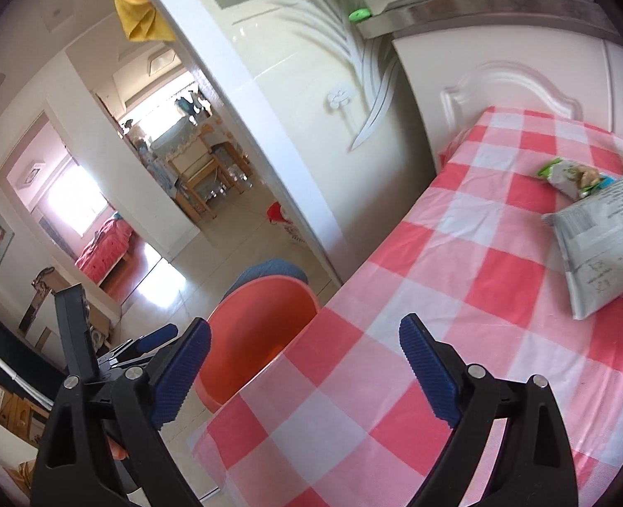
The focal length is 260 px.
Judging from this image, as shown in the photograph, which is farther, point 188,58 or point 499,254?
point 188,58

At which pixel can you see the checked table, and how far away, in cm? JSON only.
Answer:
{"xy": [475, 290], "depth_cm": 16.2}

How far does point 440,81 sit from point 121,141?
221.8 cm

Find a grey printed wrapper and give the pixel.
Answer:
[599,248]

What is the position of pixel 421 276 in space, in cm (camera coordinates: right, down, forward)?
(9.1, 2.0, 19.6)

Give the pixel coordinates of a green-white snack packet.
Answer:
[570, 175]

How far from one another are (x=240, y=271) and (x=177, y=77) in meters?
4.80

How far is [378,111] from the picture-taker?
475 millimetres

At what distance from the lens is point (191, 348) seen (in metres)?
0.09

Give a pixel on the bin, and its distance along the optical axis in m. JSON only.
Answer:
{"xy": [259, 311], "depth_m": 0.435}

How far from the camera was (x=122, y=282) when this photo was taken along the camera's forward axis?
248.5 centimetres

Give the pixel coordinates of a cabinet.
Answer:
(495, 82)

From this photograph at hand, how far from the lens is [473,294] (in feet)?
0.53

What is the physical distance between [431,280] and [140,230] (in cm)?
238.4

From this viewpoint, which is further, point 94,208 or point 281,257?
point 94,208

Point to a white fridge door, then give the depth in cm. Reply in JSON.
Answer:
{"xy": [309, 124], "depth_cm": 41.5}

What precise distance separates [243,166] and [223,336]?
2.45 m

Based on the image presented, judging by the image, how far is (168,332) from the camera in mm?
269

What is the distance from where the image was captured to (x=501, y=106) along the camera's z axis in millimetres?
286

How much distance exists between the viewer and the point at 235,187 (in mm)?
2450

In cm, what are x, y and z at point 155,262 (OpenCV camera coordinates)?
(-162.8, 10.0, 229.7)

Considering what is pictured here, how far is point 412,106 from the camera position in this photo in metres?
0.54

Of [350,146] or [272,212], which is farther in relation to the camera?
[272,212]
